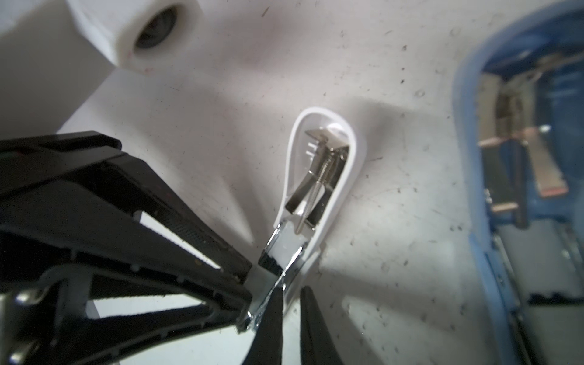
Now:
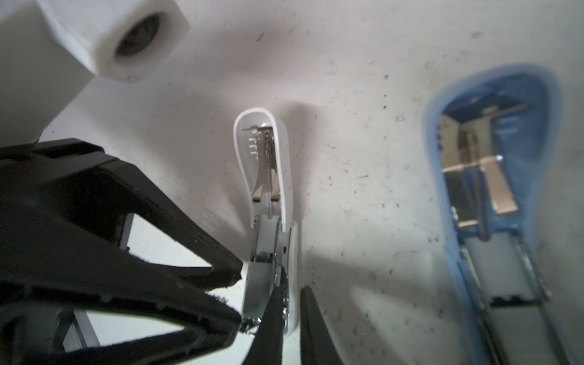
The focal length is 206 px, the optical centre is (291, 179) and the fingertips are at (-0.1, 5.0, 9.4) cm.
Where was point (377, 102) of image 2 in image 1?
[394, 76]
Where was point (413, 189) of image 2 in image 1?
[433, 172]
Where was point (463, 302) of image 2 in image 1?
[491, 298]
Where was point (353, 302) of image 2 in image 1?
[362, 295]
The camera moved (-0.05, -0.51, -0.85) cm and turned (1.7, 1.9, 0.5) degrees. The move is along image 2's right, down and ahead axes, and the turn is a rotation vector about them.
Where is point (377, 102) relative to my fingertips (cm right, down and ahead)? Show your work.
In image 1: (394, 76)
Lens distortion: small
Without the rotation = (394, 76) rotated by (-1.7, -1.9, -0.5) degrees = (383, 84)
Parallax in y = 84 - 102 = -18 px
Pixels from centre = 84 - 179 = -95 px
Depth = (focal length * move down - pixels from centre * move ahead) / parallax = (206 * (-0.51) - (-95) * (-0.85)) / (-18) = (-105.06 - 80.75) / (-18) = -185.81 / (-18) = 10.3 cm
Right of the camera ~ 4.4 cm
Down from the camera ~ -3.6 cm
From the fingertips = (right, down, depth) - fingertips = (4.4, -3.6, 10.3) - (-0.1, 5.0, 9.4) = (4.5, -8.6, 0.9) cm
Between the fingers? no
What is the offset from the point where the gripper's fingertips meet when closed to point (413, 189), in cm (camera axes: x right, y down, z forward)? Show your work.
In image 1: (433, 172)
Lens distortion: small
Without the rotation = (433, 172) rotated by (-1.7, -1.9, -0.5) degrees = (423, 177)
Parallax in y = 177 - 189 = -12 px
Pixels from centre = 177 - 179 = -2 px
Depth = (focal length * move down - pixels from centre * move ahead) / parallax = (206 * (-0.51) - (-2) * (-0.85)) / (-12) = (-105.06 - 1.7) / (-12) = -106.76 / (-12) = 8.9 cm
Right of the camera = (x - centre x) * depth / focal length = (413 - 291) * 8.9 / 206 = 5.3 cm
Down from the camera = (y - centre y) * depth / focal length = (189 - 179) * 8.9 / 206 = 0.4 cm
From the fingertips = (right, down, depth) - fingertips = (5.3, 0.4, 8.9) - (-0.1, 5.0, 9.4) = (5.4, -4.6, -0.5) cm
Between the fingers? no
